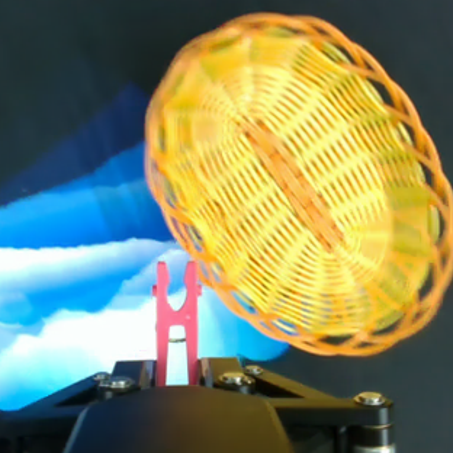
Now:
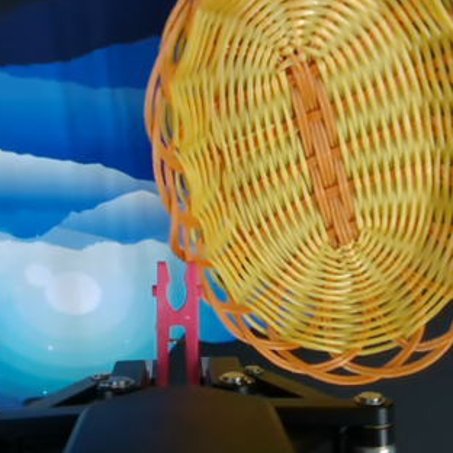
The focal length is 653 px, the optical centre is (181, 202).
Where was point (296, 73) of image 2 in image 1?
[252, 133]
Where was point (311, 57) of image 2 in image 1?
[257, 118]
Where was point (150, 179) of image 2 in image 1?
[171, 238]
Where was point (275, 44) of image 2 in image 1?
[228, 117]
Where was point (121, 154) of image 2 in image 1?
[148, 227]
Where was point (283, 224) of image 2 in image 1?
[283, 244]
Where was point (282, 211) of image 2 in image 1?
[279, 234]
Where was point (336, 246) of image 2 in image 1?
[329, 249]
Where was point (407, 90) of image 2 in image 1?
[334, 121]
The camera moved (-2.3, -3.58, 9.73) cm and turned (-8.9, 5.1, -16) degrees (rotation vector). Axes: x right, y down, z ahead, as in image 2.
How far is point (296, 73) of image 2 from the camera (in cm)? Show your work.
Same point in image 1: (252, 133)
Lens distortion: small
Without the rotation = (252, 133) rotated by (8.9, -5.1, 16) degrees = (226, 45)
Shift in x = 226 - 296 = -70 px
Pixels from centre = 226 - 181 = 45 px
Depth = (focal length · move right - pixels from centre · move ahead) / shift = (653 · (-2.3) - 45 · 9.73) / (-70) = (-1501.9 - 437.85) / (-70) = -1939.75 / (-70) = 27.7 cm
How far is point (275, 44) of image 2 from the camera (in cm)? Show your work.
Same point in image 1: (228, 117)
Lens distortion: small
Without the rotation = (228, 117) rotated by (8.9, -5.1, 16) degrees = (208, 21)
Shift in x = 208 - 275 = -67 px
Pixels from centre = 208 - 181 = 27 px
Depth = (focal length · move right - pixels from centre · move ahead) / shift = (653 · (-2.3) - 27 · 9.73) / (-67) = (-1501.9 - 262.71) / (-67) = -1764.61 / (-67) = 26.3 cm
